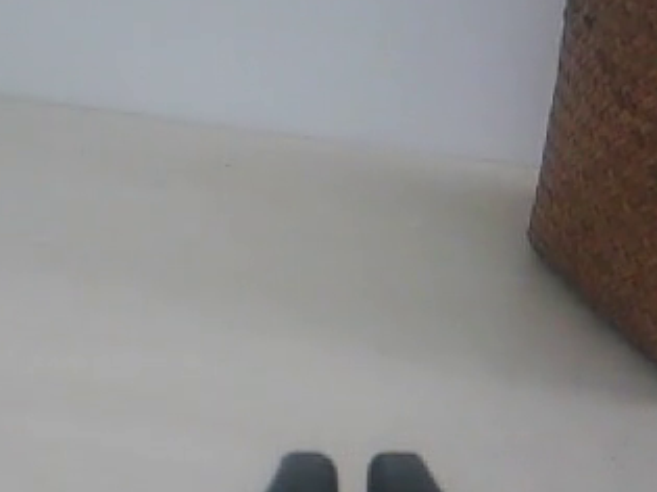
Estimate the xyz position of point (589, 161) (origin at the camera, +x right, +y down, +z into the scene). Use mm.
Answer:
(127, -41, 498)

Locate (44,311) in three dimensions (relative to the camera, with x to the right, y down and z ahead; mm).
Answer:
(-131, 31, 481)

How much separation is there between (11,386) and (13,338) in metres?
0.04

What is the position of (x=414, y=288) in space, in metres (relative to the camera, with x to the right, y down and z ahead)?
(0.045, 0.023, 0.539)

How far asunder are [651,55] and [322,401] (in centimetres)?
20.7

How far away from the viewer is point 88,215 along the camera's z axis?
56.6 cm

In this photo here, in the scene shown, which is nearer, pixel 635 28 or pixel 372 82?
pixel 635 28

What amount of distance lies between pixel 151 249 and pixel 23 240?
0.209 ft

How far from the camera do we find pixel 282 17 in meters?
0.64

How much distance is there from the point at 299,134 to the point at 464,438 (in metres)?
0.30

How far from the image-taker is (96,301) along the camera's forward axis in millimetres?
494

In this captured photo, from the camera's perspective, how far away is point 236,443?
0.42m

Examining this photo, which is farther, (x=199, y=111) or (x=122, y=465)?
(x=199, y=111)

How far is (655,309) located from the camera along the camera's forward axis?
1.580 feet

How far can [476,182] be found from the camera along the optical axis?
0.67 meters

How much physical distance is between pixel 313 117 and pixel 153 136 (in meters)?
0.10

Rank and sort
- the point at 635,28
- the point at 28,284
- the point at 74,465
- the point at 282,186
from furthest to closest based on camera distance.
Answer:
the point at 282,186
the point at 28,284
the point at 635,28
the point at 74,465

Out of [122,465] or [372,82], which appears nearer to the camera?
[122,465]

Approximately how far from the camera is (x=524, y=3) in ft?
2.04

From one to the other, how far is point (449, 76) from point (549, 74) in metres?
0.06

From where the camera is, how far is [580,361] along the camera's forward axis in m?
0.50

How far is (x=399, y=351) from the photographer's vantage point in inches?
19.13

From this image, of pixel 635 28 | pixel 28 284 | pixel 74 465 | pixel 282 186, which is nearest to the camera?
pixel 74 465
